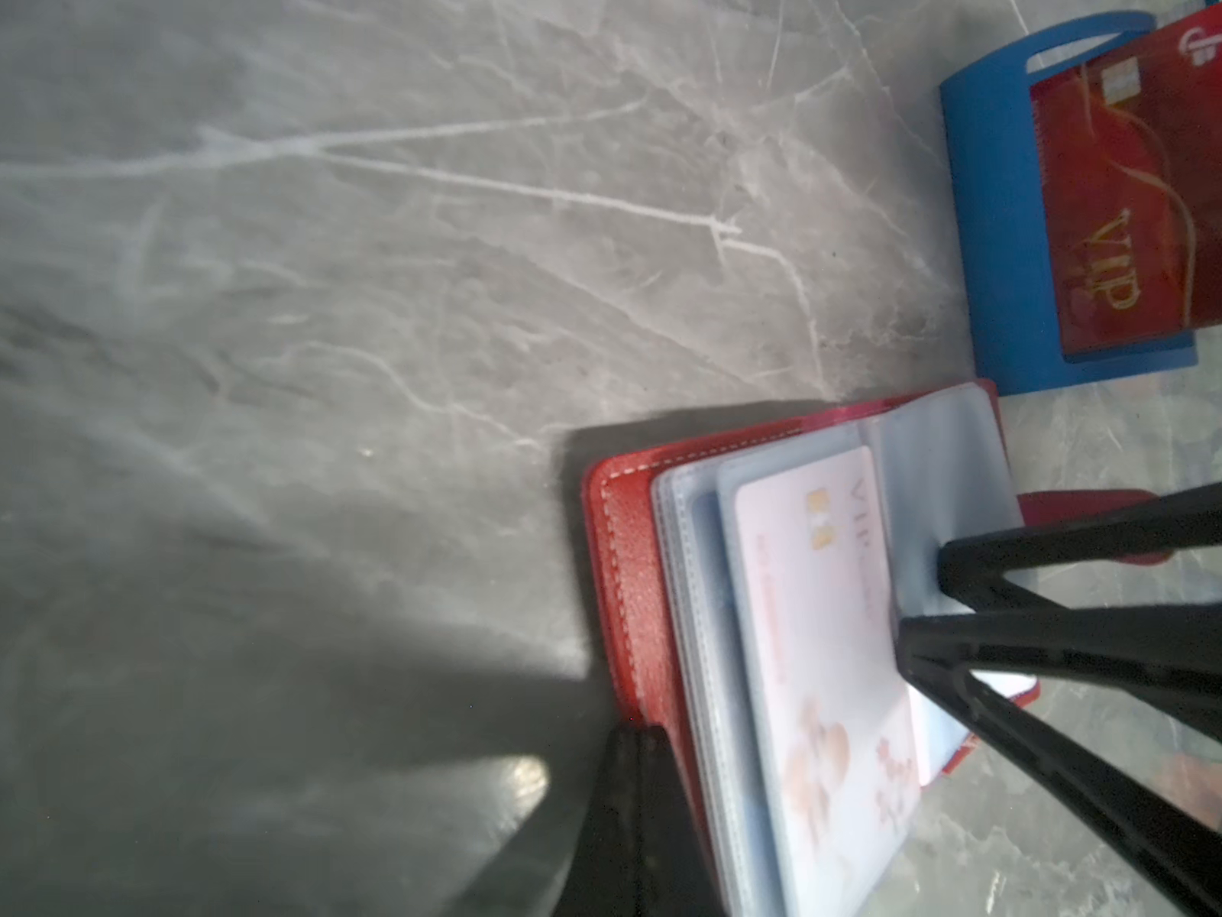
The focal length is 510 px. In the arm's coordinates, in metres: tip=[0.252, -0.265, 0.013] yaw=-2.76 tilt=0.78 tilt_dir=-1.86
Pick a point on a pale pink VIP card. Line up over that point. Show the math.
Pale pink VIP card: pixel (832, 708)
Spot straight below the gripper: (624, 747)
Offset right in the picture ≈ 0.046 m
Offset up in the picture ≈ 0.002 m
Picture right, in the arm's axes = (cos(yaw), sin(yaw)) = (cos(-2.76), sin(-2.76)) = (-0.928, -0.372)
Picture up, in the arm's axes = (-sin(yaw), cos(yaw)) = (0.372, -0.928)
Move = offset right × picture right + offset up × picture up = 0.046 × (-0.928, -0.372) + 0.002 × (0.372, -0.928) = (-0.042, -0.019) m
Goal = tip + move = (0.252, -0.265) + (-0.042, -0.019) = (0.210, -0.284) m
Distance to move = √((-0.042)² + (-0.019)²) = 0.046 m
Lined up already (within 0.02 m)? 0.046 ≥ 0.02, so no
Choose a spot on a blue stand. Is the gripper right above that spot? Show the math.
Blue stand: pixel (985, 97)
Spot straight below the gripper: (624, 747)
Offset right in the picture ≈ 0.126 m
Offset up in the picture ≈ 0.171 m
Picture right, in the arm's axes = (cos(yaw), sin(yaw)) = (cos(-2.76), sin(-2.76)) = (-0.928, -0.372)
Picture up, in the arm's axes = (-sin(yaw), cos(yaw)) = (0.372, -0.928)
Move = offset right × picture right + offset up × picture up = 0.126 × (-0.928, -0.372) + 0.171 × (0.372, -0.928) = (-0.053, -0.206) m
Goal = tip + move = (0.252, -0.265) + (-0.053, -0.206) = (0.199, -0.471) m
Distance to move = √((-0.053)² + (-0.206)²) = 0.213 m
Lined up (within 0.02 m)? 0.213 ≥ 0.02, so no
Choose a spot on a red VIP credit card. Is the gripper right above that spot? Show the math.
Red VIP credit card: pixel (1142, 119)
Spot straight below the gripper: (624, 747)
Offset right in the picture ≈ 0.156 m
Offset up in the picture ≈ 0.156 m
Picture right, in the arm's axes = (cos(yaw), sin(yaw)) = (cos(-2.76), sin(-2.76)) = (-0.928, -0.372)
Picture up, in the arm's axes = (-sin(yaw), cos(yaw)) = (0.372, -0.928)
Move = offset right × picture right + offset up × picture up = 0.156 × (-0.928, -0.372) + 0.156 × (0.372, -0.928) = (-0.087, -0.203) m
Goal = tip + move = (0.252, -0.265) + (-0.087, -0.203) = (0.165, -0.468) m
Distance to move = √((-0.087)² + (-0.203)²) = 0.221 m
Lined up (within 0.02 m)? 0.221 ≥ 0.02, so no
